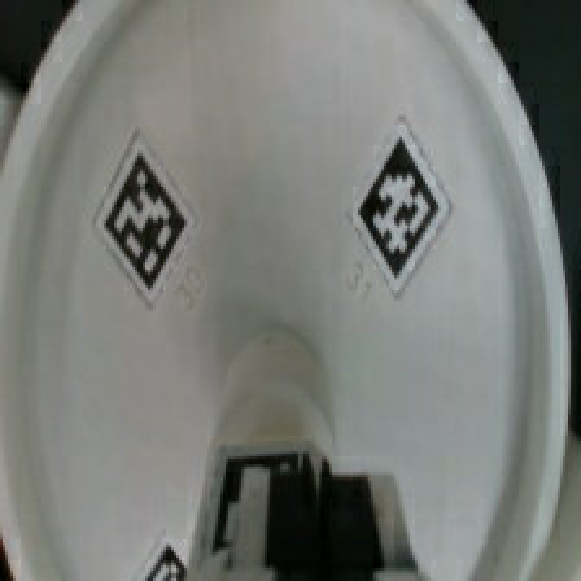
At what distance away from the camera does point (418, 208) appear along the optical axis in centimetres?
14.3

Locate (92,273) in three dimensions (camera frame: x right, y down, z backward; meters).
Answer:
(-0.072, -0.002, -0.147)

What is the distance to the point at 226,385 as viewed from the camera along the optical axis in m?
0.15

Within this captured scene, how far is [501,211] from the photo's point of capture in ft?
0.47

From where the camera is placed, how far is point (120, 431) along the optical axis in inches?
6.14

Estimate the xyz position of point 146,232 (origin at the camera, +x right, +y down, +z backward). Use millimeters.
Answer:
(-52, -11, -145)

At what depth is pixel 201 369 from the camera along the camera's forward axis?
152 mm

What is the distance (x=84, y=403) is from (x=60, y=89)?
65mm

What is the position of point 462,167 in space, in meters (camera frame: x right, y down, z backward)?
(0.058, -0.023, -0.141)

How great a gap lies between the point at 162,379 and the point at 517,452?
0.13m

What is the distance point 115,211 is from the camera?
143mm

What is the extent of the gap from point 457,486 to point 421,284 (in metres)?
0.05

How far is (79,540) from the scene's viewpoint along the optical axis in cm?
16.2

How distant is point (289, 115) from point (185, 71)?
0.116ft

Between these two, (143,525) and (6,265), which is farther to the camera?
(143,525)

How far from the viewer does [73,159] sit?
0.14m

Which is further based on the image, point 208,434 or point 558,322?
point 208,434

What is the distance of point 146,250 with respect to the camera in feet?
0.48

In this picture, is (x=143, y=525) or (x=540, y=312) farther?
(x=143, y=525)

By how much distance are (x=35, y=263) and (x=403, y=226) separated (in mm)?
129
